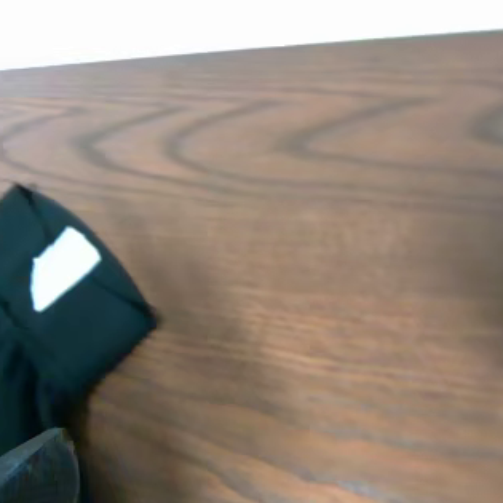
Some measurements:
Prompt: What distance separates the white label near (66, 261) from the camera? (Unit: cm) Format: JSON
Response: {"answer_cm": 38.8}

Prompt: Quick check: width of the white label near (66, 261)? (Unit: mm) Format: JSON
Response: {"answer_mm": 55}

